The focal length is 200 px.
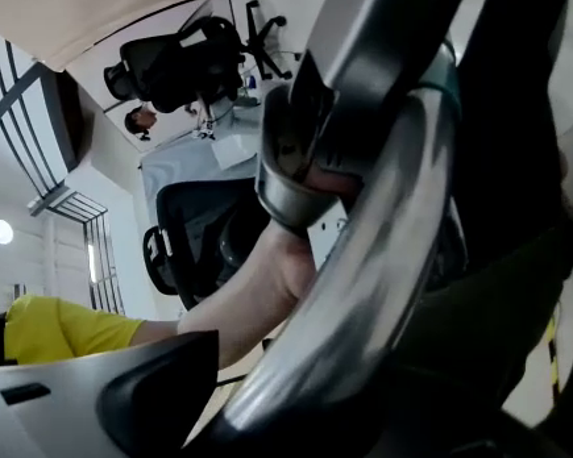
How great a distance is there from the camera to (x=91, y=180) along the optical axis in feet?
7.30

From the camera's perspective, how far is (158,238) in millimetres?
535

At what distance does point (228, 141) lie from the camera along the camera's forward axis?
2189 millimetres

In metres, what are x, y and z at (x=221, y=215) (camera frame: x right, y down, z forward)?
(-0.265, -0.060, 0.795)

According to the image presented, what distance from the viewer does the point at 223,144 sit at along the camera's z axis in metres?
2.18

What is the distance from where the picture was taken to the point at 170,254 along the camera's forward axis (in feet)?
1.74

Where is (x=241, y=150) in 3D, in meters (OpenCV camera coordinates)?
(-0.496, -0.922, 2.207)

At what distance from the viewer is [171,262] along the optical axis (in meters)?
0.53

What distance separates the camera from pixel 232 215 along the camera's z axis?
2.645 ft

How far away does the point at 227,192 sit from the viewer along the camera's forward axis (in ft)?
2.56

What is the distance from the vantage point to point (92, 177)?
2180mm

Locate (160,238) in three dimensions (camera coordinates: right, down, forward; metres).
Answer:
(-0.390, 0.028, 0.538)
